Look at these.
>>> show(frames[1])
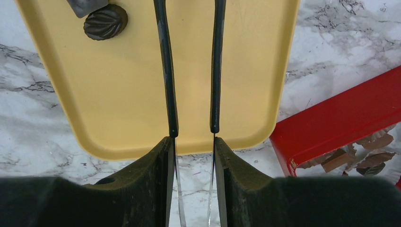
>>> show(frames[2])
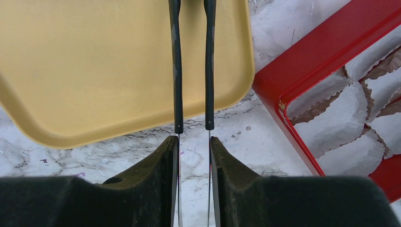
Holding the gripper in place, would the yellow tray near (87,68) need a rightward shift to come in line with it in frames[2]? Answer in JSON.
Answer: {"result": true}
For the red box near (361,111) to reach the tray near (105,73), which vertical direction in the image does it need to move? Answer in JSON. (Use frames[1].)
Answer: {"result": "up"}
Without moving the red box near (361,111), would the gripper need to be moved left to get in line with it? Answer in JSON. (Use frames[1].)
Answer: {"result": false}
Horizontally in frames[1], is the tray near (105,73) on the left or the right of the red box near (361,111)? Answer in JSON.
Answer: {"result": "left"}
